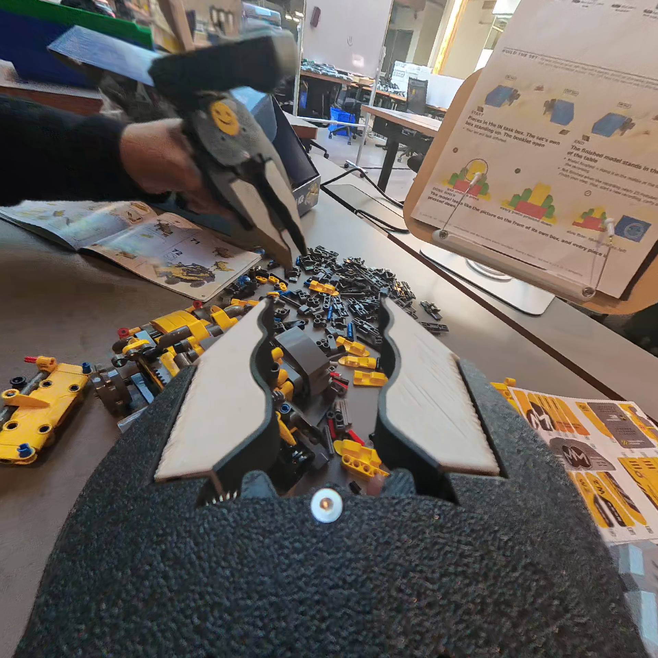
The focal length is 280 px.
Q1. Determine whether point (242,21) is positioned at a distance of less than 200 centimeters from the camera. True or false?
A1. False.

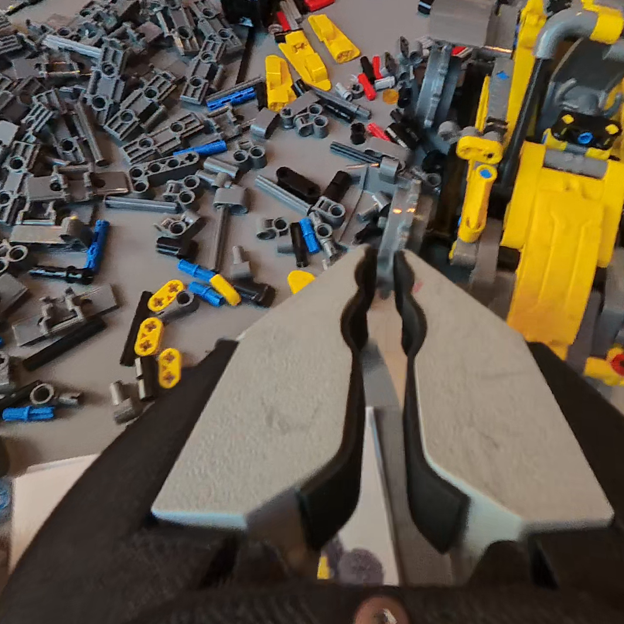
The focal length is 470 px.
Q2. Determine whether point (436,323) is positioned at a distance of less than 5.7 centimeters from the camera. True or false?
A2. False.

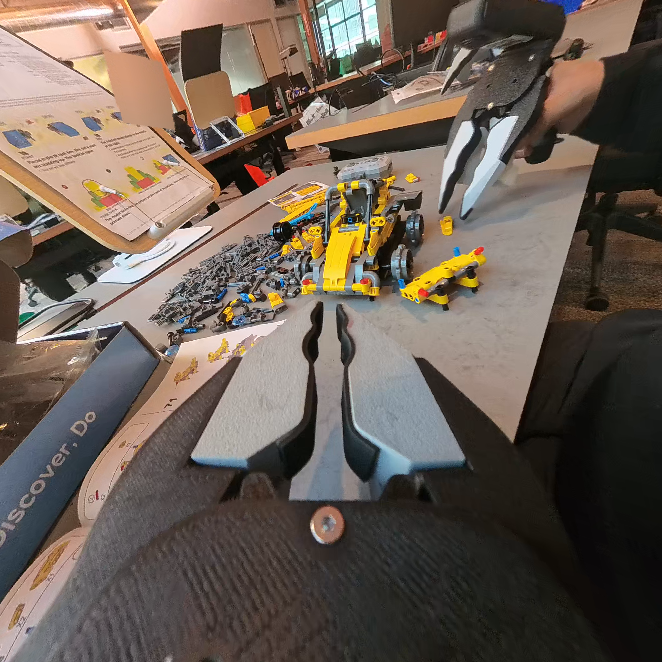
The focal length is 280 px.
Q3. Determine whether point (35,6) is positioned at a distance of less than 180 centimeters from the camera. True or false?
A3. False.

